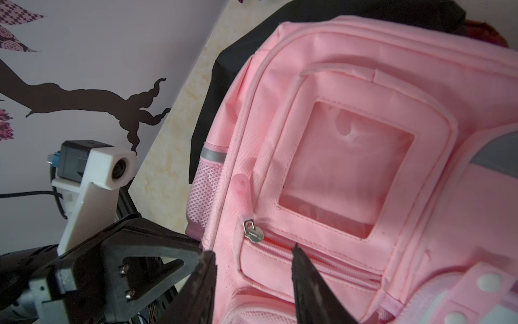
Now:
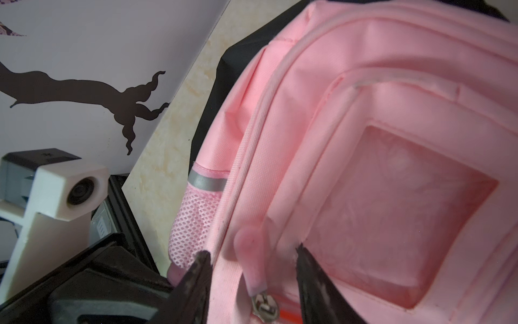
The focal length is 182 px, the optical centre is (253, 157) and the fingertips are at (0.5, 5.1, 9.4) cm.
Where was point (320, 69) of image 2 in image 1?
[285, 68]
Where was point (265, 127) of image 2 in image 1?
[251, 109]
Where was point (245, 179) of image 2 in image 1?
[240, 146]
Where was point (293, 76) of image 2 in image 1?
[268, 74]
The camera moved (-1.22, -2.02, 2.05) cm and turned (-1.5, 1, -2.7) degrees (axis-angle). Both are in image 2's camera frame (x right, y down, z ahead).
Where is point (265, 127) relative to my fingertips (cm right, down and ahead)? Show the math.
Match in image 1: (251, 109)
Lens distortion: small
Without the rotation = (251, 109) rotated by (1.5, -1, 2.7) degrees = (250, 104)
Parallax in y = 104 - 127 = -23 px
Pixels from centre = 104 - 157 = -53 px
Depth = (focal length × move down - pixels from centre × move ahead) / parallax = (182 × (-2.02) - (-53) × 2.05) / (-23) = (-367.64 - (-108.65)) / (-23) = -258.99 / (-23) = 11.3 cm
Right of the camera ≈ 0.7 cm
Down from the camera ≈ -1.7 cm
Offset = (right, down, depth) - fingertips = (0.7, -1.7, 11.3) - (0.5, 5.1, 9.4) = (0.2, -6.8, 1.9) cm
Between the fingers? no
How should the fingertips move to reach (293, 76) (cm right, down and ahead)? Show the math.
Match in image 1: (268, 74)
Lens distortion: small
Without the rotation = (268, 74) rotated by (1.5, -1, 2.7) degrees = (269, 69)
Parallax in x = 269 - 293 = -24 px
Pixels from centre = 269 - 253 = 16 px
Depth = (focal length × move right - pixels from centre × move ahead) / parallax = (182 × (-1.22) - 16 × 2.05) / (-24) = (-222.04 - 32.8) / (-24) = -254.84 / (-24) = 10.6 cm
Right of the camera ≈ 2.3 cm
Down from the camera ≈ -4.4 cm
Offset = (right, down, depth) - fingertips = (2.3, -4.4, 10.6) - (0.5, 5.1, 9.4) = (1.8, -9.5, 1.2) cm
Between the fingers? no
